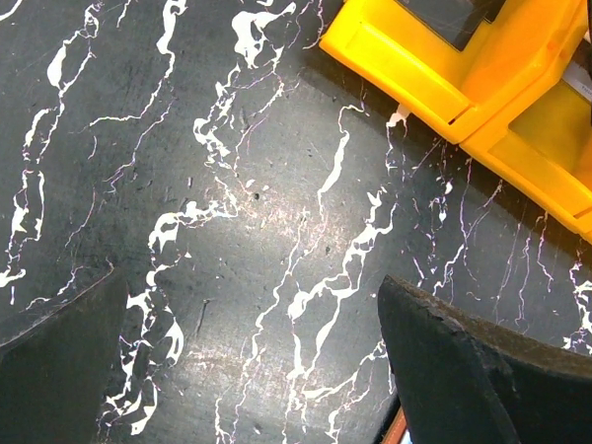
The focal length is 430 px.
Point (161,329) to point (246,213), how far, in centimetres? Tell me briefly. Just about 9.7 cm.
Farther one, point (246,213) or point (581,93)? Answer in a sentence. Point (581,93) is more distant.
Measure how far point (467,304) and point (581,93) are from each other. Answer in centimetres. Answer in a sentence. I'd say 19.2 cm.
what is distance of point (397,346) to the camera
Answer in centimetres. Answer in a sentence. It's 13.1 cm away.
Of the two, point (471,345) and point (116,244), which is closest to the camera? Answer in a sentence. It's point (471,345).
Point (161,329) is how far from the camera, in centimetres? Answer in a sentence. It's roughly 27.7 cm from the lens.
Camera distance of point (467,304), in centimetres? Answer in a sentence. I'd estimate 34.1 cm.
